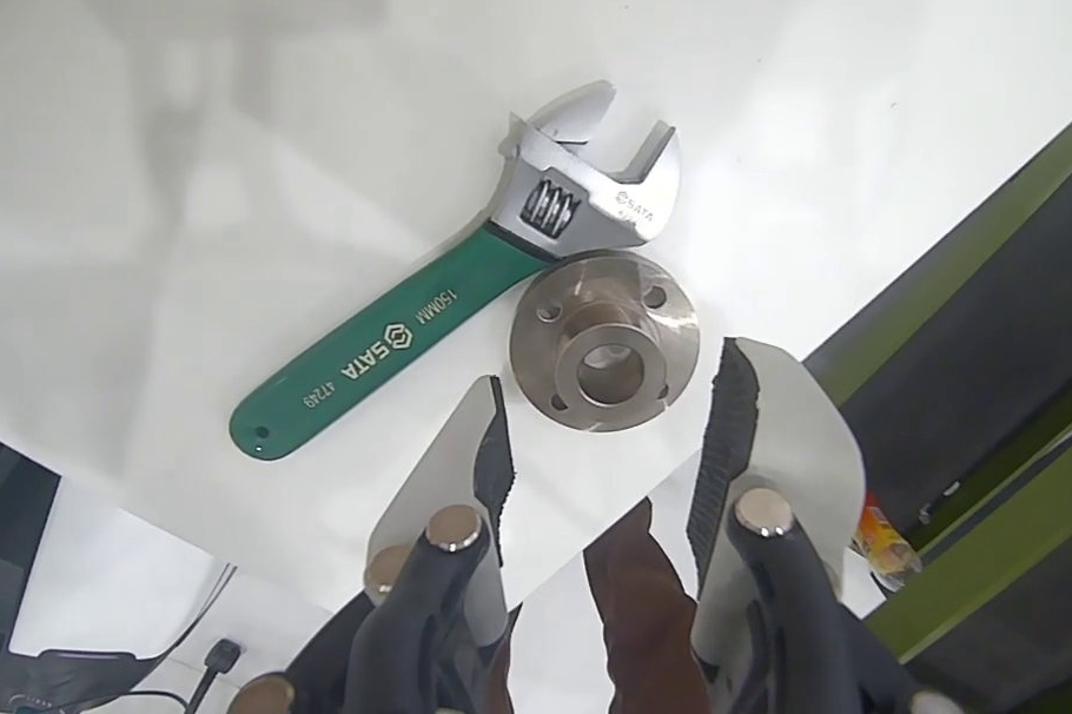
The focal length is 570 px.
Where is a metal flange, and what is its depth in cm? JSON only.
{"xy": [602, 337], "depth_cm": 14.7}
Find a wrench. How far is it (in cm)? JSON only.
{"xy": [377, 346], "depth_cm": 15.7}
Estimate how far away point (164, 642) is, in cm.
58.6
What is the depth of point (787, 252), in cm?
16.4
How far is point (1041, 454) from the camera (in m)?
0.837
